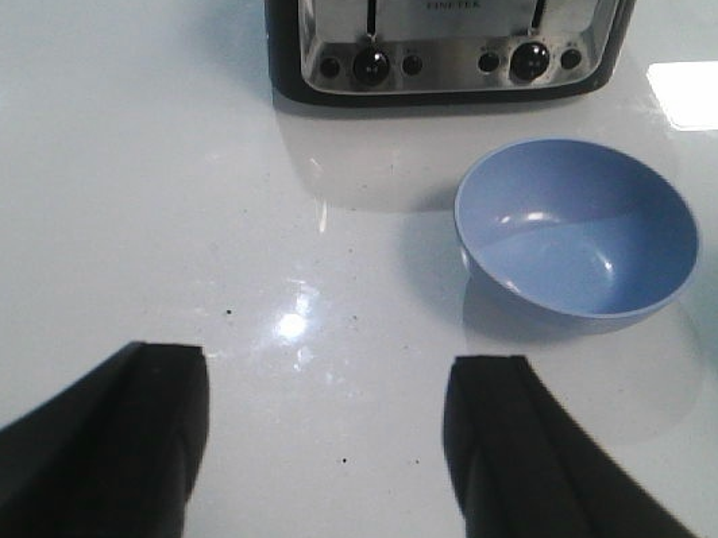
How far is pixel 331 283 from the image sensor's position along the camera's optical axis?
419 mm

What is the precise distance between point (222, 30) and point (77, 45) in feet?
0.41

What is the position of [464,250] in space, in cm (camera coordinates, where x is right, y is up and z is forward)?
(5.9, 1.1, 37.0)

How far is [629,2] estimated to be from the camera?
0.45m

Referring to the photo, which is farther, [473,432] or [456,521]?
[456,521]

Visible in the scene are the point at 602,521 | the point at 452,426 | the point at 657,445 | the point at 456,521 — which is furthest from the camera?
the point at 657,445

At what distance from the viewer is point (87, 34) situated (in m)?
0.58

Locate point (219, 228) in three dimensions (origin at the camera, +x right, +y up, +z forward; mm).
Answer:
(-95, 28, 446)

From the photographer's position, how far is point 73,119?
1.675ft

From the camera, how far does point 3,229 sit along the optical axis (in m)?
0.45

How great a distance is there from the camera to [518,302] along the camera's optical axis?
355mm

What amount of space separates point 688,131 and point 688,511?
11.28 inches

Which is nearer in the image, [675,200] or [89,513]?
[89,513]

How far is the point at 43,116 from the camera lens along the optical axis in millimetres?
513

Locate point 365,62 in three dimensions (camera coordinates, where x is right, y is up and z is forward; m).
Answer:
(0.004, 0.148, 0.471)

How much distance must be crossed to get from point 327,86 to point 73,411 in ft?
1.40

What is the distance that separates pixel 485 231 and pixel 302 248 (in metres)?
0.12

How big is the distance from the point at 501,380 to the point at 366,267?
1.060 ft

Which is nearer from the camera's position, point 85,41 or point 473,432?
point 473,432

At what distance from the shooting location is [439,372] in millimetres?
383

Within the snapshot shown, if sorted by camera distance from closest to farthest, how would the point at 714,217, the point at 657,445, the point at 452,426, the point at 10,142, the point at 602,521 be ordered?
the point at 602,521 → the point at 452,426 → the point at 657,445 → the point at 714,217 → the point at 10,142

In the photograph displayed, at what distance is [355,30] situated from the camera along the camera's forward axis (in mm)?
458
